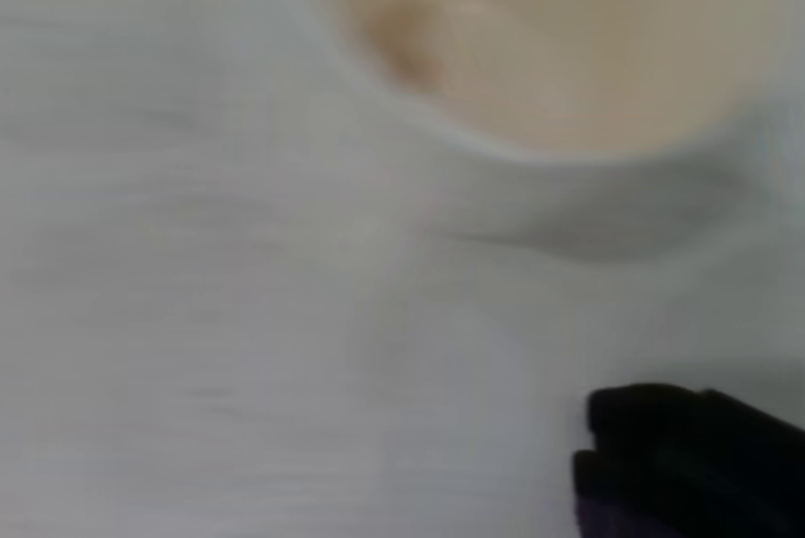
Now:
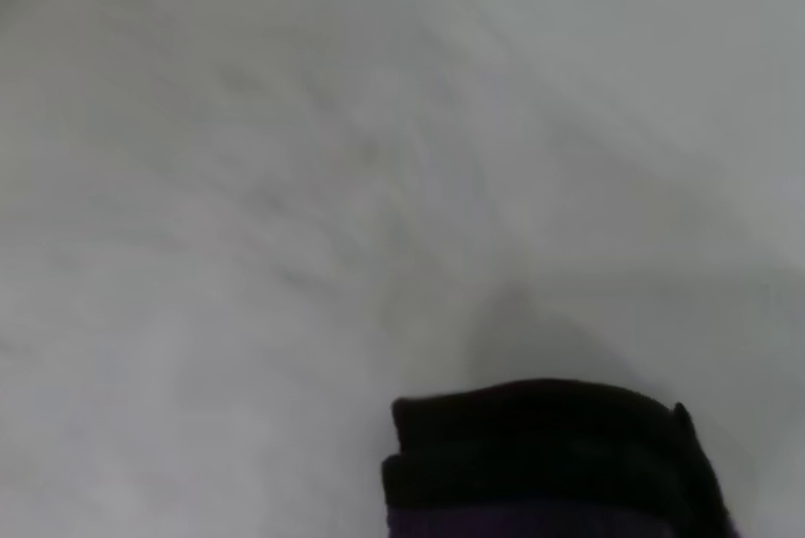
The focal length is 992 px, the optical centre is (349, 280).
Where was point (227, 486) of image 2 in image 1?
out of view
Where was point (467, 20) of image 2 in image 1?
out of view
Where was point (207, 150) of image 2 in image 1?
out of view
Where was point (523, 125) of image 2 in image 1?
out of view
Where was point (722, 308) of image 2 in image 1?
out of view
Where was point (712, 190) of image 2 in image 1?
out of view
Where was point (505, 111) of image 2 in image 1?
out of view
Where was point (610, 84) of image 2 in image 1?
out of view
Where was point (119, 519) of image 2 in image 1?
out of view
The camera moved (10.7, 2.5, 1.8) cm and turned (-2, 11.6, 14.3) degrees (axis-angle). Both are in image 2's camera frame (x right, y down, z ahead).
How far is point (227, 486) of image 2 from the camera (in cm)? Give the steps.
Match in image 1: out of view, so can't triangulate
Depth by eye ≈ 21.9 cm
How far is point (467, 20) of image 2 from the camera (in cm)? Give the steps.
Match in image 1: out of view, so can't triangulate
Depth by eye ≈ 23.1 cm
